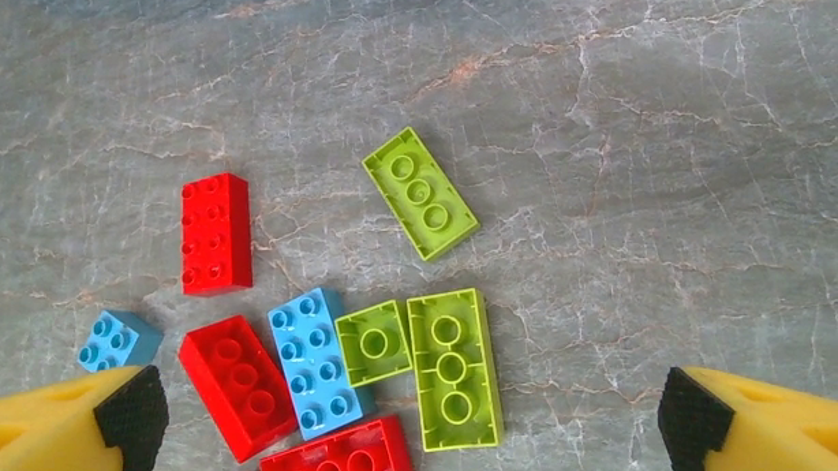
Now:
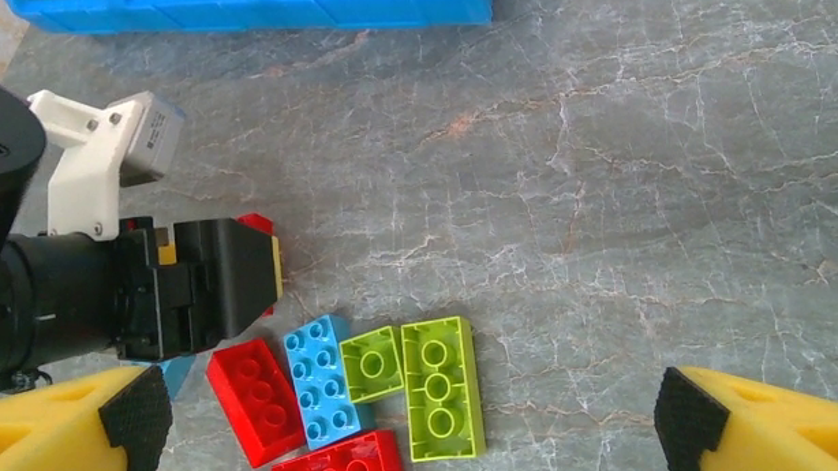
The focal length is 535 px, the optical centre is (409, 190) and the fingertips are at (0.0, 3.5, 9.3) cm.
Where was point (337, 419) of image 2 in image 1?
[336, 406]
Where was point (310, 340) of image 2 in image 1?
[300, 317]
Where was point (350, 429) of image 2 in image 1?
[350, 416]
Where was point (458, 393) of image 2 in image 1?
[474, 373]
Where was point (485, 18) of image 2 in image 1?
out of view
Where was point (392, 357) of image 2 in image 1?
[397, 334]
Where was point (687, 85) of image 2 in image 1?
[725, 27]
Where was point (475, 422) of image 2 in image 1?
[495, 406]
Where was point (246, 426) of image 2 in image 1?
[228, 415]
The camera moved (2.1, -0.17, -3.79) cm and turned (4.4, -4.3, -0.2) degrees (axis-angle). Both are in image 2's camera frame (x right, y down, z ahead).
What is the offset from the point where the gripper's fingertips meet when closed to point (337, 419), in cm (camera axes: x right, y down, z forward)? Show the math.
In image 1: (336, 406)
Lens distortion: small
Corrected for the turn = (336, 406) rotated by (-4.4, 4.3, 0.2) degrees = (374, 453)
Disparity in x = 374 − 337 = 37 px
Pixels from centre = 374 − 409 = -35 px
Depth = (focal length × move right − pixels from centre × move ahead) ÷ disparity = (535 × 2.1 − (-35) × (-3.79)) ÷ 37 = (1123.5 − 132.65) ÷ 37 = 990.85 ÷ 37 = 26.8 cm
Right of the camera = (x − centre x) × depth ÷ focal length = (337 − 409) × 26.8 ÷ 535 = -3.6 cm
Down from the camera = (y − centre y) × depth ÷ focal length = (419 − 190) × 26.8 ÷ 535 = 11.5 cm
Offset = (right, down, depth) − fingertips = (-3.6, 11.5, 26.8) − (0.0, 3.5, 9.3) = (-3.6, 8.0, 17.5) cm
Between the fingers? no
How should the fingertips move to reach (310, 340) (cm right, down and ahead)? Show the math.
In image 1: (300, 317)
Lens distortion: small
Corrected for the turn = (300, 317) rotated by (-4.4, 4.3, 0.2) degrees = (339, 359)
Disparity in x = 339 − 310 = 29 px
Pixels from centre = 339 − 409 = -70 px
Depth = (focal length × move right − pixels from centre × move ahead) ÷ disparity = (535 × 2.1 − (-70) × (-3.79)) ÷ 29 = (1123.5 − 265.3) ÷ 29 = 858.2 ÷ 29 = 29.6 cm
Right of the camera = (x − centre x) × depth ÷ focal length = (310 − 409) × 29.6 ÷ 535 = -5.5 cm
Down from the camera = (y − centre y) × depth ÷ focal length = (340 − 190) × 29.6 ÷ 535 = 8.3 cm
Offset = (right, down, depth) − fingertips = (-5.5, 8.3, 29.6) − (0.0, 3.5, 9.3) = (-5.5, 4.8, 20.3) cm
Between the fingers? no
